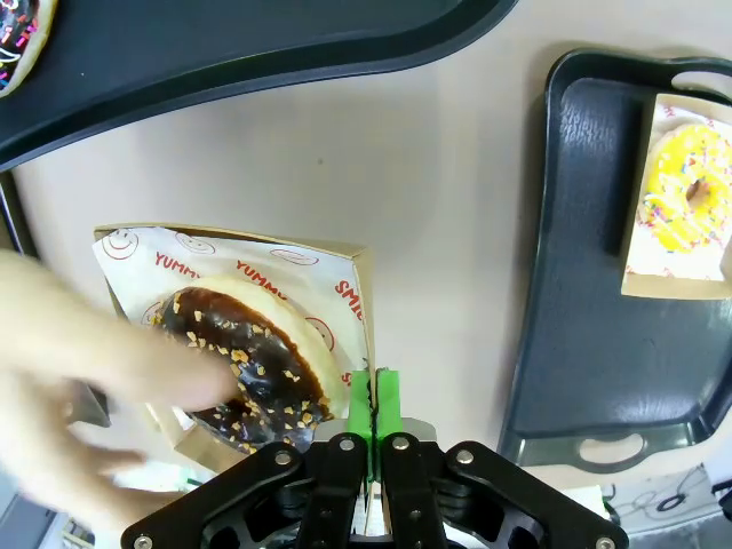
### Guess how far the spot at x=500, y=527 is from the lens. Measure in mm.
83

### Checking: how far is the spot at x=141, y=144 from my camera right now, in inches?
11.3

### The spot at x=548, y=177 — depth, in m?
0.258

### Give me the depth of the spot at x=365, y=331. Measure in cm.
13.2

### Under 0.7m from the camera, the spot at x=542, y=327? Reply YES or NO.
YES

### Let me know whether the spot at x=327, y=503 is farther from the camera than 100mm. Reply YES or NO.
NO

